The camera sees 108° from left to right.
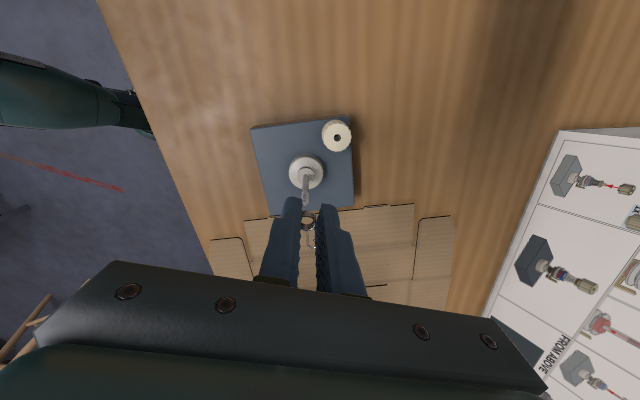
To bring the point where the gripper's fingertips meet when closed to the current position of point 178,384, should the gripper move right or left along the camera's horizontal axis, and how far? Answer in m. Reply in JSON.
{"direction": "left", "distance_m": 0.016}

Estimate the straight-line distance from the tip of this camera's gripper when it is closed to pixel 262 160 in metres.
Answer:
0.115

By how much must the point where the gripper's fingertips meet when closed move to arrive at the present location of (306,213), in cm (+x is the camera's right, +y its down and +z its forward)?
(-0.1, 0.0, -0.2)

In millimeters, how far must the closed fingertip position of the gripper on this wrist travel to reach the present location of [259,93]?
155

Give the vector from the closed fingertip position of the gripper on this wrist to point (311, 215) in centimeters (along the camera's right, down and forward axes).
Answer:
(0.2, 0.1, -0.3)

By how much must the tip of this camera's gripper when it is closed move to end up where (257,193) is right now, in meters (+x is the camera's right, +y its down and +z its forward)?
(-0.070, -0.017, 0.134)

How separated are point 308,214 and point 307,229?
0.036 ft

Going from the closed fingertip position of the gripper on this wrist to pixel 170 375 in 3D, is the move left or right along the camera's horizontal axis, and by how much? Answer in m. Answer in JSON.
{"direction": "left", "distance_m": 0.018}

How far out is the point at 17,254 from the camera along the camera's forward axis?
1261mm

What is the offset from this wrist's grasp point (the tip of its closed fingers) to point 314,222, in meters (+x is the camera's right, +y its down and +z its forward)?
(0.004, 0.006, -0.002)

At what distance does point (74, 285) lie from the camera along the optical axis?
4.507ft

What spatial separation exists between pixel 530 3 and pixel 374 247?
29.6 centimetres

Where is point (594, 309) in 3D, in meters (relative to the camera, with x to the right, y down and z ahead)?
(0.325, 0.130, 0.275)

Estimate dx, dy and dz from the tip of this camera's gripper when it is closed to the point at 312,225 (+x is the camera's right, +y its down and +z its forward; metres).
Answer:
(0.002, 0.008, 0.003)

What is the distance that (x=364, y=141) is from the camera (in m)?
0.263

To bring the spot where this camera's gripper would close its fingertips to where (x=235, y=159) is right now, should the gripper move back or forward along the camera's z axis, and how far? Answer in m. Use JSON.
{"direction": "forward", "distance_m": 0.114}

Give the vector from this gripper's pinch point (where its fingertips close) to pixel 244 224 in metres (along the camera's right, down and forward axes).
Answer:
(-0.091, 0.023, 0.149)

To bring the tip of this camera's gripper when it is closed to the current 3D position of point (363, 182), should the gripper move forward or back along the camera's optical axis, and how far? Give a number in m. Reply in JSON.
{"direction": "forward", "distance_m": 0.133}

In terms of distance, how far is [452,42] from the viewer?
224mm
